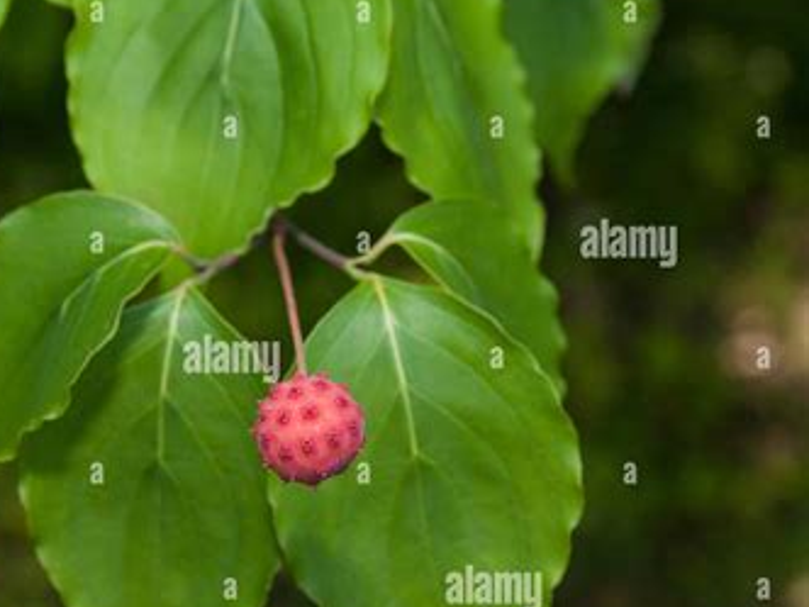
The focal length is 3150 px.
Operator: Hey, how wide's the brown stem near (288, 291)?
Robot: 2mm
